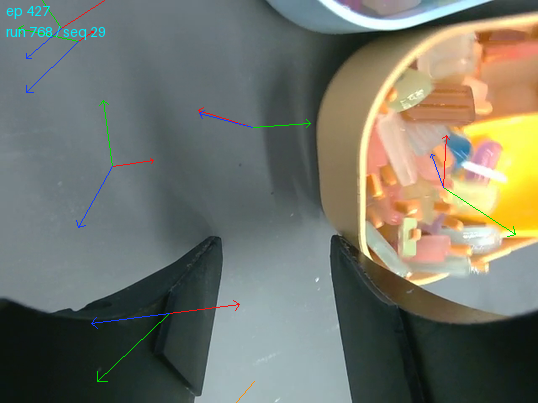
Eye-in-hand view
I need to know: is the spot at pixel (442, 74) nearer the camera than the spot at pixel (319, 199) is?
Yes.
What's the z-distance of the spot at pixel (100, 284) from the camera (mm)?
Roughly 141 mm.
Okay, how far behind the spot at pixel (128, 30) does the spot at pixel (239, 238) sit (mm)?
The spot at pixel (239, 238) is 45 mm farther back.
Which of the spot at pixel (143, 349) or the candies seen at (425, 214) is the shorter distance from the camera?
The spot at pixel (143, 349), it seems.
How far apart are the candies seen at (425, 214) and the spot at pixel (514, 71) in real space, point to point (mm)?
I'd say 72 mm.
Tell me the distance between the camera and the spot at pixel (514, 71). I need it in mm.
About 140 mm from the camera.
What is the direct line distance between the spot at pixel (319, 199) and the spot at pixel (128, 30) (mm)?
~104 mm
